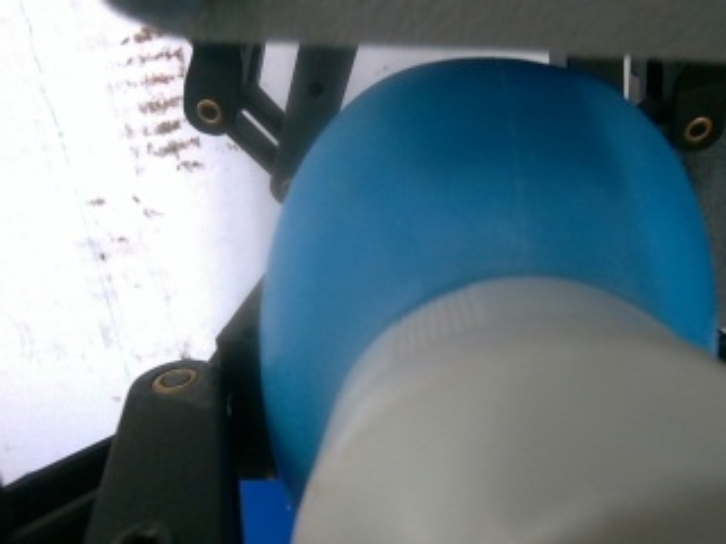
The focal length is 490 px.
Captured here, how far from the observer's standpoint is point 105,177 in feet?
0.924

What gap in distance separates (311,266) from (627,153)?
2.33 inches

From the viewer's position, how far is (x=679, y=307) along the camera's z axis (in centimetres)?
8.1

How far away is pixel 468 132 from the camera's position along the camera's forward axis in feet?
0.275

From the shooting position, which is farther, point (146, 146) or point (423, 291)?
point (146, 146)

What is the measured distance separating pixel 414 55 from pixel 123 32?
0.147m

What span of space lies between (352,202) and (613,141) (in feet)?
0.154

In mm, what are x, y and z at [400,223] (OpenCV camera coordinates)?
(6, -8, 82)

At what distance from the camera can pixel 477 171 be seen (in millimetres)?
81

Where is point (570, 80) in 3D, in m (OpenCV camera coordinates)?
(0.038, -0.035, 0.086)

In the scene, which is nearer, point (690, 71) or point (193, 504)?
point (193, 504)

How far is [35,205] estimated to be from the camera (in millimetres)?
292

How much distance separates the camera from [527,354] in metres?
0.059

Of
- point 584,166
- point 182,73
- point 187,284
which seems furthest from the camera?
point 187,284

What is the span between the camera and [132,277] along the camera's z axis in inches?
11.70

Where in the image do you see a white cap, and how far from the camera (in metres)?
[568,418], 0.053 metres

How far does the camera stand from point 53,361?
32.1cm

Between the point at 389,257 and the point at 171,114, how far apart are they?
227 mm
